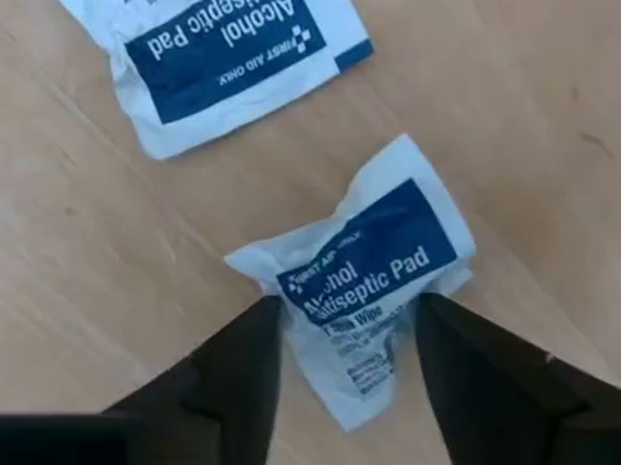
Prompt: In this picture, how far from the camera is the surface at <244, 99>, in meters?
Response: 0.095 m

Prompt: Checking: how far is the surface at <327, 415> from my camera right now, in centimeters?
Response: 11.1 cm

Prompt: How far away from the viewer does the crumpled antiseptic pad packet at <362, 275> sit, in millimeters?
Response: 95 mm

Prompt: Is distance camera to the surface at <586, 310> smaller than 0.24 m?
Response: yes

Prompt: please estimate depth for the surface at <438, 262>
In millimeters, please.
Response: 94 mm

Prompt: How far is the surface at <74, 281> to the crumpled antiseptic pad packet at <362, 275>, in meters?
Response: 0.062 m

